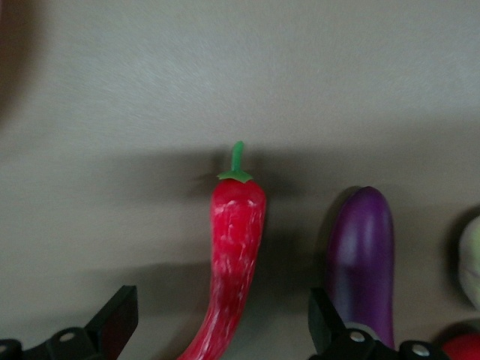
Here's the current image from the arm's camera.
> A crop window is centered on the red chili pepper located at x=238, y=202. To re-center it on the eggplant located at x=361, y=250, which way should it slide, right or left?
right
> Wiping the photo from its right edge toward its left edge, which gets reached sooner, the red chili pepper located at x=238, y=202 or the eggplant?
the eggplant
